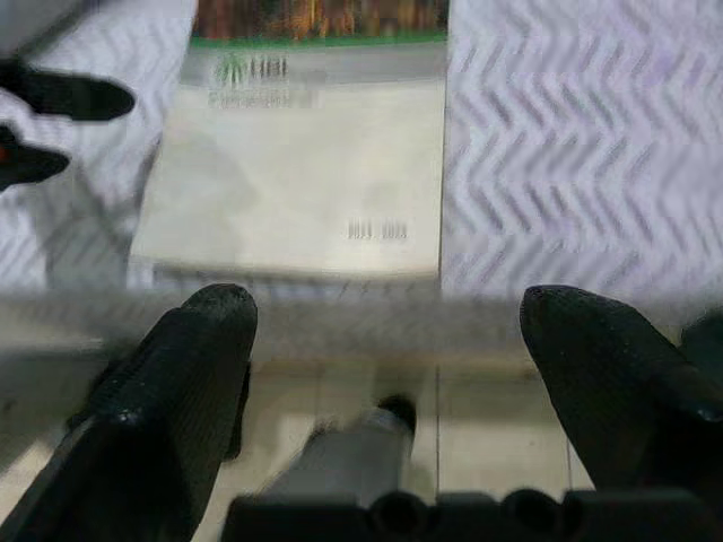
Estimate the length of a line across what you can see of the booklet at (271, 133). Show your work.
Actual size ~ 18.9 cm
Opposite edges: (165, 129), (442, 141)
Size in the image = sqrt((442 - 165)**2 + (141 - 129)**2) = 277 px
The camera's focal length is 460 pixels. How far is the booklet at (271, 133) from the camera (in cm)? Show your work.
Depth = focal length * actual size / size in the image = 460 * 18.9 / 277 = 31.4 cm
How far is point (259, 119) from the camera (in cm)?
30.7
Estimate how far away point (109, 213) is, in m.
0.307
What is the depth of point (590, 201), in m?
0.271
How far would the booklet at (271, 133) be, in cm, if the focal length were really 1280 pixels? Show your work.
Depth = focal length * actual size / size in the image = 1280 * 18.9 / 277 = 87.3 cm
